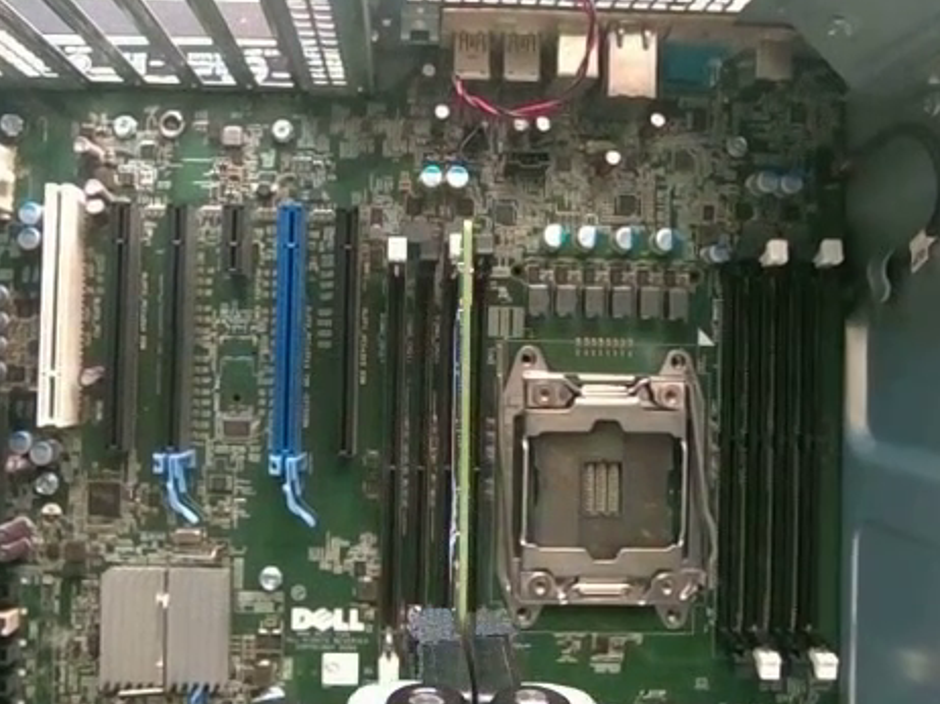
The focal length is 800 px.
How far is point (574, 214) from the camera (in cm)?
29.9
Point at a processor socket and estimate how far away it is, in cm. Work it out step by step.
Position in the image: (607, 525)
Edges: (604, 604), (607, 374)
Size in the image = √((607 − 604)² + (604 − 374)²) = 230 px
Real size ≈ 8.4 cm
Distance from the camera = focal length × real size ÷ size in the image = 800 × 8.4 ÷ 230 = 29.2 cm
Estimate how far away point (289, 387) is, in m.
0.29
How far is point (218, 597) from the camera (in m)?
0.29
